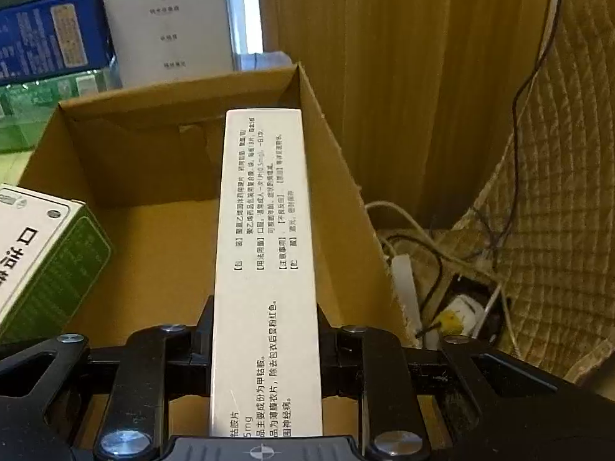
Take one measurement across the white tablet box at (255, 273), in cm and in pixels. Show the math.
Physical span ≈ 2.2 cm
Edge pixels: (215, 273), (315, 273)
Span in pixels = 315 - 215 = 100 px
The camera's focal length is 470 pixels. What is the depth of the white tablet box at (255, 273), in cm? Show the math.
Depth = focal length · physical span / span in pixels = 470 · 2.2 / 100 = 10.3 cm
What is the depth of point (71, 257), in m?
0.159
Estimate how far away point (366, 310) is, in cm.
25.3
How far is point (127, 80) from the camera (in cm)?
50.6
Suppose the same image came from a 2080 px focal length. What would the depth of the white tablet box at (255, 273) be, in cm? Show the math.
Depth = focal length · physical span / span in pixels = 2080 · 2.2 / 100 = 45.8 cm
